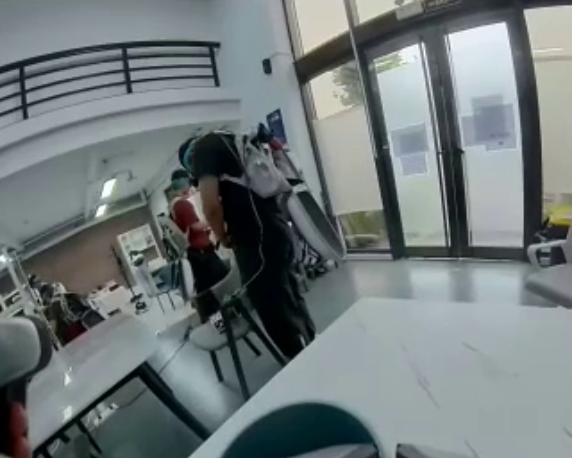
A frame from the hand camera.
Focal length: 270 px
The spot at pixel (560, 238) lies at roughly 148 cm from the camera.
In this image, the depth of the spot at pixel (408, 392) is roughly 31 cm.
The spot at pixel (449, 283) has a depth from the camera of 214 cm.
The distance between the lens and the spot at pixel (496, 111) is 205 cm.
